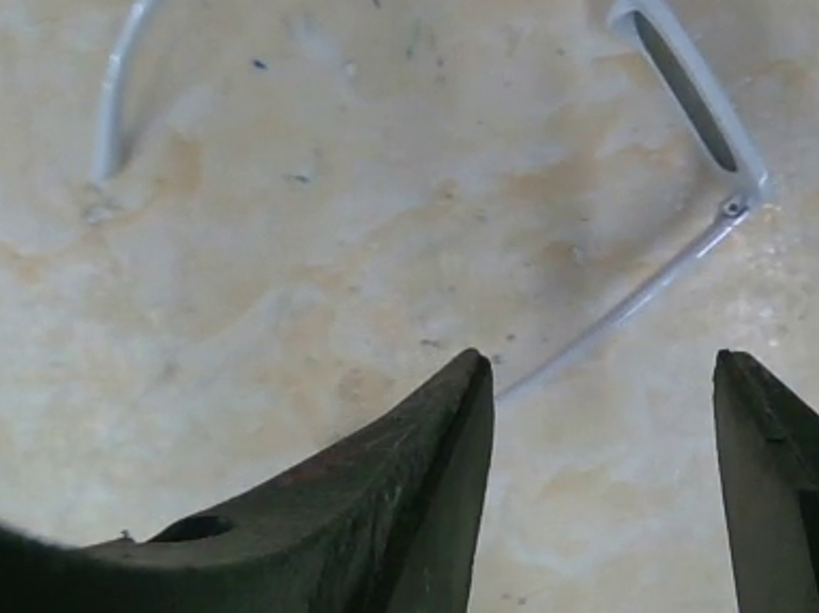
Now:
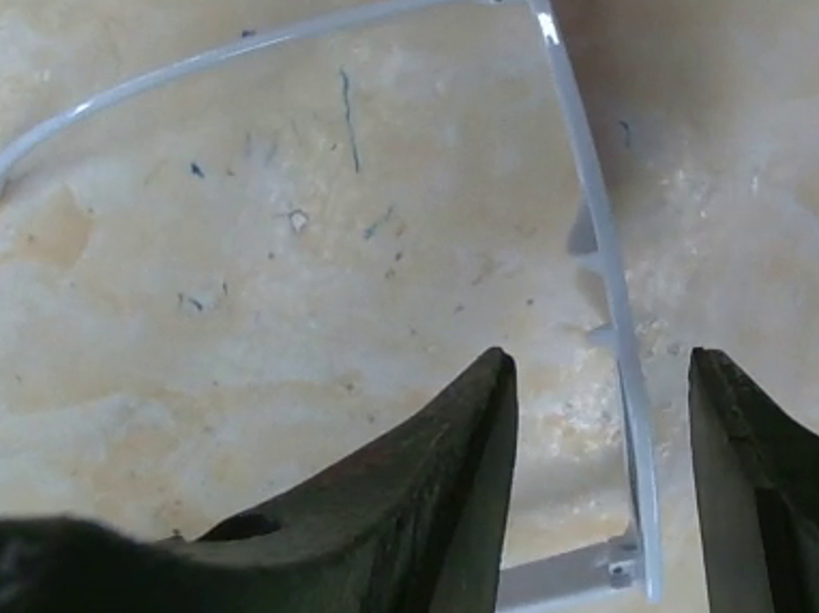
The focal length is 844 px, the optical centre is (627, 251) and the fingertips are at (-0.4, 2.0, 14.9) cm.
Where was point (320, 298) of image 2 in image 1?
[395, 128]
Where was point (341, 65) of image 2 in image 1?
out of view
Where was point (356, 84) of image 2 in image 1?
out of view
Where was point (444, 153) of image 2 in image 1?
out of view
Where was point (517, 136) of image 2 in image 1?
out of view
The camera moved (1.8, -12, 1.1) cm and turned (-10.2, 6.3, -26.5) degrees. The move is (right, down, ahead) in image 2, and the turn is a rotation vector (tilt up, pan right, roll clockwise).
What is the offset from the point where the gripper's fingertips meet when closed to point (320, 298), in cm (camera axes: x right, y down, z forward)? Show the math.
In image 1: (395, 128)
Lens distortion: small
With the camera's turn undone = (395, 128) rotated by (10.2, -6.3, 26.5) degrees = (403, -156)
Disparity in y = -156 − 298 = -454 px
Pixels from centre = -156 − 251 = -407 px
Depth = (focal length × move down − pixels from centre × move ahead) ÷ disparity = (844 × (-12) − (-407) × 1.1) ÷ (-454) = (-10128 − (-447.7)) ÷ (-454) = -9680.3 ÷ (-454) = 21.3 cm
Right of the camera = (x − centre x) × depth ÷ focal length = (320 − 627) × 21.3 ÷ 844 = -7.7 cm
Down from the camera = (y − centre y) × depth ÷ focal length = (298 − 251) × 21.3 ÷ 844 = 1.2 cm
From the fingertips = (right, down, depth) − fingertips = (-7.7, 1.2, 21.3) − (-0.4, 2.0, 14.9) = (-7.3, -0.8, 6.4) cm
If I closed now, would that point be between the fingertips? no
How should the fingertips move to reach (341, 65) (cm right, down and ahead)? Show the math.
In image 1: out of view, so can't triangulate
Estimated depth ≈ 19.6 cm
Right of the camera = (x − centre x) × depth ÷ focal length = (341 − 627) × 19.6 ÷ 844 = -6.6 cm
Down from the camera = (y − centre y) × depth ÷ focal length = (65 − 251) × 19.6 ÷ 844 = -4.3 cm
From the fingertips = (right, down, depth) − fingertips = (-6.6, -4.3, 19.6) − (-0.4, 2.0, 14.9) = (-6.2, -6.3, 4.7) cm
If I closed now, would that point be between the fingertips? no
